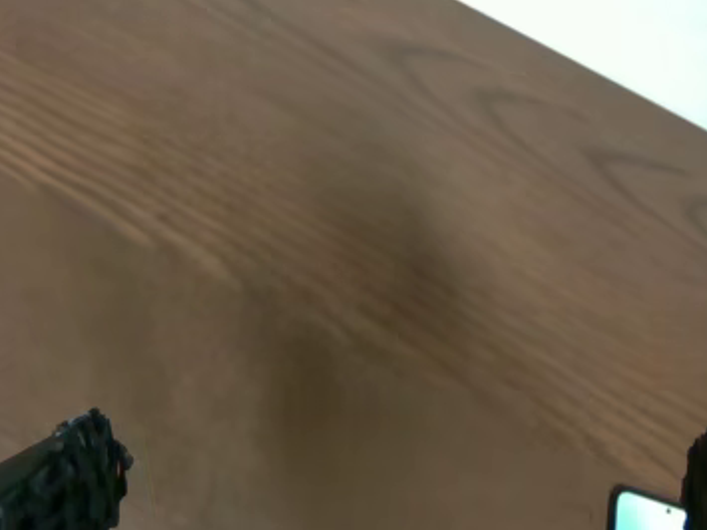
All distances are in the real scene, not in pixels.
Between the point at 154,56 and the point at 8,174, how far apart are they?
135mm

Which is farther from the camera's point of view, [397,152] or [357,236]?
[397,152]

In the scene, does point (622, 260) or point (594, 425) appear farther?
point (622, 260)

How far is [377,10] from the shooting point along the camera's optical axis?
1.822 feet

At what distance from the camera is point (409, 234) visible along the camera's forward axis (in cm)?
46.0

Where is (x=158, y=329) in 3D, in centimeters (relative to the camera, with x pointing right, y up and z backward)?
(-11.3, -3.8, -39.0)

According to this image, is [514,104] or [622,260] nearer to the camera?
[622,260]

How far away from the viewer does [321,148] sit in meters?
0.476

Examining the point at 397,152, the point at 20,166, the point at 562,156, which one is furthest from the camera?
the point at 562,156

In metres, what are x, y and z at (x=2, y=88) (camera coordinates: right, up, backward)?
(-0.230, 0.117, -0.439)

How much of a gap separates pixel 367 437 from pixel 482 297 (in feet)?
0.425

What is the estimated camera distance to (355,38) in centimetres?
53.4

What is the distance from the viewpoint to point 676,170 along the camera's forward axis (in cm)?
55.3

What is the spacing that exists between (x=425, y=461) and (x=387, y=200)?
18.3cm

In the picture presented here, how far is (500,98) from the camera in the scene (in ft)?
1.779

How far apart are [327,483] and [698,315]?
1.039 feet

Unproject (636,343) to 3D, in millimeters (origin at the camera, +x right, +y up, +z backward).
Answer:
(208, -58, -462)

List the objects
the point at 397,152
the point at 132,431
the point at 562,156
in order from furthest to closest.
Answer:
the point at 562,156, the point at 397,152, the point at 132,431

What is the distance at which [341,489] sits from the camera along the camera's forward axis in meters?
0.373

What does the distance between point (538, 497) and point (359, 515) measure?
0.114m

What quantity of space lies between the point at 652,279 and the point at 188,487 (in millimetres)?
365

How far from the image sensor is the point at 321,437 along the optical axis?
0.383m

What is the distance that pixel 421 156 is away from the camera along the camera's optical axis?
0.494 m
